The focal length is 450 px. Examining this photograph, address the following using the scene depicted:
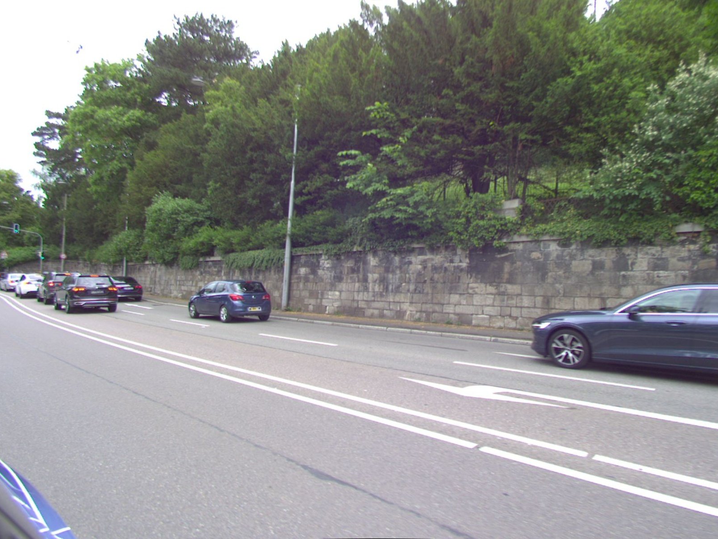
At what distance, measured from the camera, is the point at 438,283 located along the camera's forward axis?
44.5 ft

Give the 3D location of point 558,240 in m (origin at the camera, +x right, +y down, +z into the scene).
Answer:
(5.07, -0.70, 11.10)

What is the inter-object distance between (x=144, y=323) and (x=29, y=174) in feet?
242

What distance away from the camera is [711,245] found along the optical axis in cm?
893

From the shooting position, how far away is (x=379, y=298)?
50.1 ft

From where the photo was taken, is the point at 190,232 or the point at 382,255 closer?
the point at 382,255

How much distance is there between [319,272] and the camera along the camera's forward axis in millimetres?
17692

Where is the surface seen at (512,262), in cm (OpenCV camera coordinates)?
(418, -19, 1194)

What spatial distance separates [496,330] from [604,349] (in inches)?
193

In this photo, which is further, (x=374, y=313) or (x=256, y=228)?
(x=256, y=228)

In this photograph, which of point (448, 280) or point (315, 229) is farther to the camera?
point (315, 229)

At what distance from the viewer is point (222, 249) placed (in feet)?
76.0

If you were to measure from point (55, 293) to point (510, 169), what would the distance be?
2041 centimetres

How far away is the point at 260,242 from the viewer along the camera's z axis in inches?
836

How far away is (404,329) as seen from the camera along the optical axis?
41.5 feet

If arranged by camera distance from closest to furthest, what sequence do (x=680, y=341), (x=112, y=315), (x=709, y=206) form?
(x=680, y=341), (x=709, y=206), (x=112, y=315)

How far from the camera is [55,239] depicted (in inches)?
2290

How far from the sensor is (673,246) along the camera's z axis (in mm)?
9384

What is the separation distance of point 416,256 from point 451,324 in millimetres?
2488

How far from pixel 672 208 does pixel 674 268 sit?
1369mm

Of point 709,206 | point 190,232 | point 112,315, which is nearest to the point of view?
point 709,206

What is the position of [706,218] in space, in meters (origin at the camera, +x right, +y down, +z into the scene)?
(7.15, -1.01, 8.89)

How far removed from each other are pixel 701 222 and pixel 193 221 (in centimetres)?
2505
